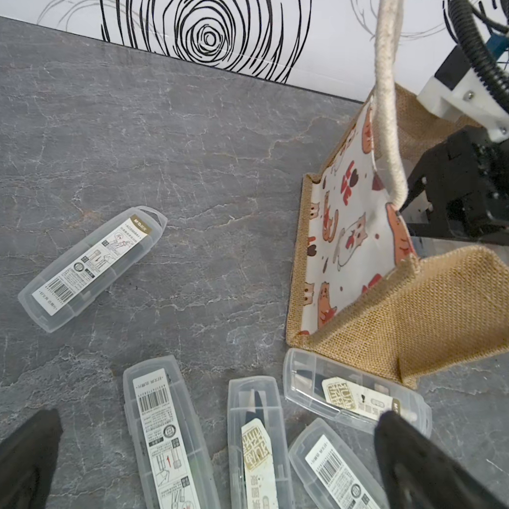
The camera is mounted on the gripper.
What's the distance from the claw tips to the canvas bag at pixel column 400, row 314, in millimeters?
=> I'd put it at 248 millimeters.
